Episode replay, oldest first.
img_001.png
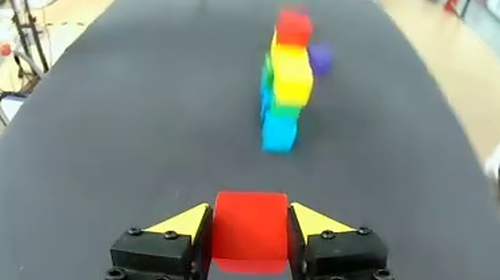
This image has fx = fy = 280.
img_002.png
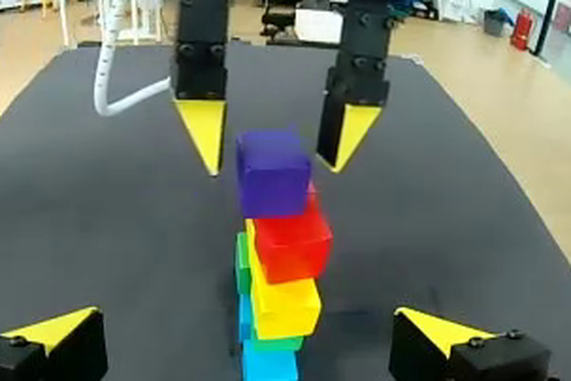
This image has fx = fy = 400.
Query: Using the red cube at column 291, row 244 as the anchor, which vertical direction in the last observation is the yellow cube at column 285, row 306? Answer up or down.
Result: down
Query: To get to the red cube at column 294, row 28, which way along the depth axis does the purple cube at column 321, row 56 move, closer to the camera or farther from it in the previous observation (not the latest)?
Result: closer
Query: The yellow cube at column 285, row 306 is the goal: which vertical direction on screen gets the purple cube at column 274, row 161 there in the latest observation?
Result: down
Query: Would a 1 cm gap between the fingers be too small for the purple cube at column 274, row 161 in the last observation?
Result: yes
